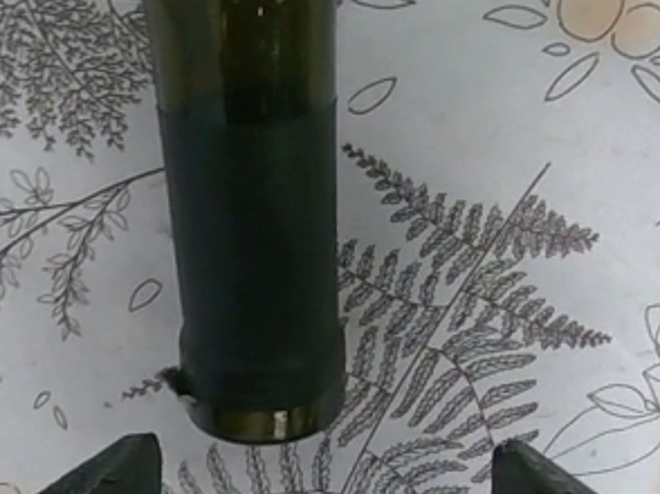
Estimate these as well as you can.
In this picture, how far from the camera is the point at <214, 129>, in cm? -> 12.8
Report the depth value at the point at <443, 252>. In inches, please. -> 6.6
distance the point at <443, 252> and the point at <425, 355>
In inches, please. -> 0.8
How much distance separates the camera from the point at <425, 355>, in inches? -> 6.7
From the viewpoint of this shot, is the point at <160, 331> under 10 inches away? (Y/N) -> Y
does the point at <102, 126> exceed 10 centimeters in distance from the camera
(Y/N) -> Y
